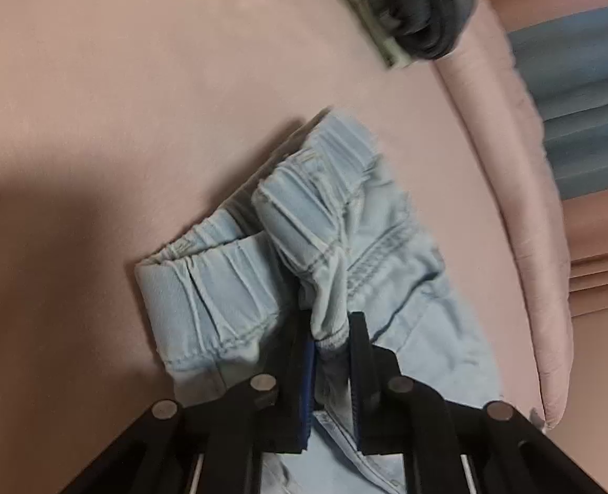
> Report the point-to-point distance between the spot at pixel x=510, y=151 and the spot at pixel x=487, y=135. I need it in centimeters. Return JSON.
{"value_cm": 5.1}
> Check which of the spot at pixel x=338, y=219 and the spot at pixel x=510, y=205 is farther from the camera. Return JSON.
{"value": "spot at pixel x=510, y=205"}
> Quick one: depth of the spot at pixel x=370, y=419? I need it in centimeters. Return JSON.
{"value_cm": 6.8}
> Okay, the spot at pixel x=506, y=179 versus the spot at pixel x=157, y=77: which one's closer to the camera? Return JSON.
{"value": "spot at pixel x=157, y=77"}
